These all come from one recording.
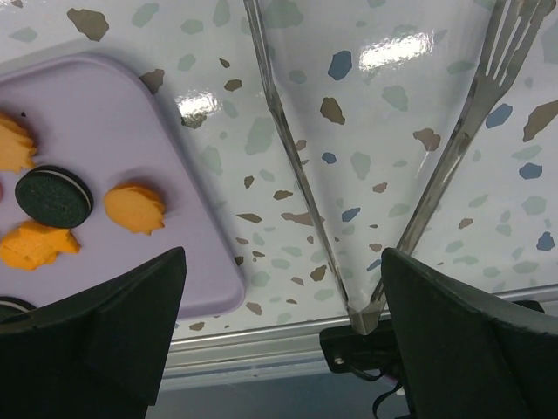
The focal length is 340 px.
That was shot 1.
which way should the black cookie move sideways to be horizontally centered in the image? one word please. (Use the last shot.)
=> right
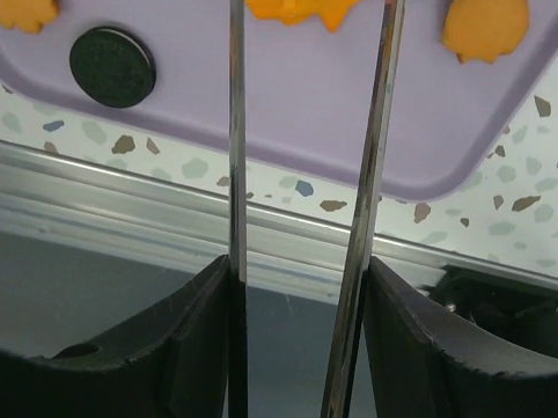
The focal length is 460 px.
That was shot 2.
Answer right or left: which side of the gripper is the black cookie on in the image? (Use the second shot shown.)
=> left
